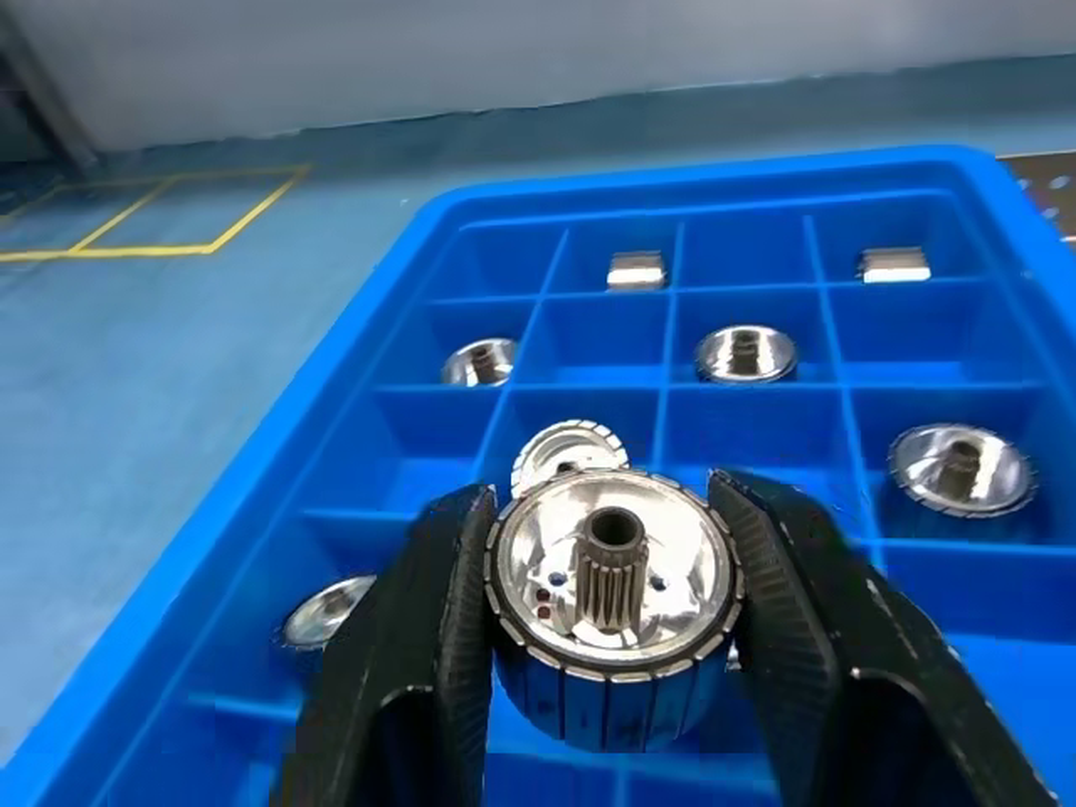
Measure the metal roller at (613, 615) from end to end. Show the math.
Real span ≈ 3.7 cm
Edges: (613, 469), (613, 750)
Span in the image = 750 - 469 = 281 px
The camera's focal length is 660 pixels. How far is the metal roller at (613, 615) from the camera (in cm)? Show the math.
Distance = focal length × real span / span in the image = 660 × 3.7 / 281 = 8.7 cm
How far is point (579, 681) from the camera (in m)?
0.076
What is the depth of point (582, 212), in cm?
26.8
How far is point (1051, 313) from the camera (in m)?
0.177
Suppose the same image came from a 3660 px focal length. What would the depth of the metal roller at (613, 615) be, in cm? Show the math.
Distance = focal length × real span / span in the image = 3660 × 3.7 / 281 = 48.2 cm
